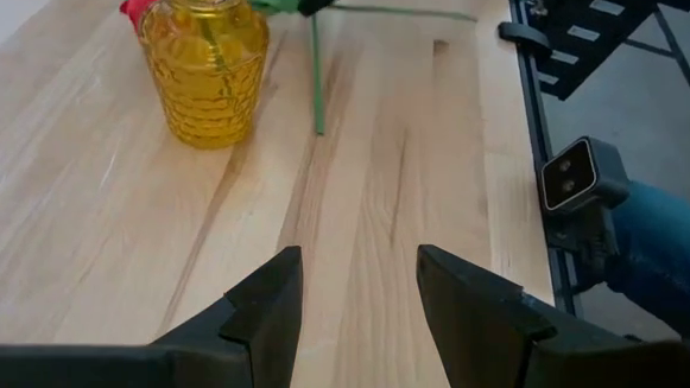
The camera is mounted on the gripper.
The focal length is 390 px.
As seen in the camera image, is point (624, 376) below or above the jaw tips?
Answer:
Point (624, 376) appears below the jaw tips in the camera image.
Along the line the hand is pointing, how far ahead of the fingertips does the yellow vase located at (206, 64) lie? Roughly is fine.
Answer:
0.12 m.
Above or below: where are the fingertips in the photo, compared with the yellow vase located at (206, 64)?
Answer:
In the photo, the fingertips are below the yellow vase located at (206, 64).
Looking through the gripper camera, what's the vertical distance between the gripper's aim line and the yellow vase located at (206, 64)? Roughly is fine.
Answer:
0.05 m up in the wrist view.
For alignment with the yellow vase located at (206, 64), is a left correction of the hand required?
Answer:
Yes
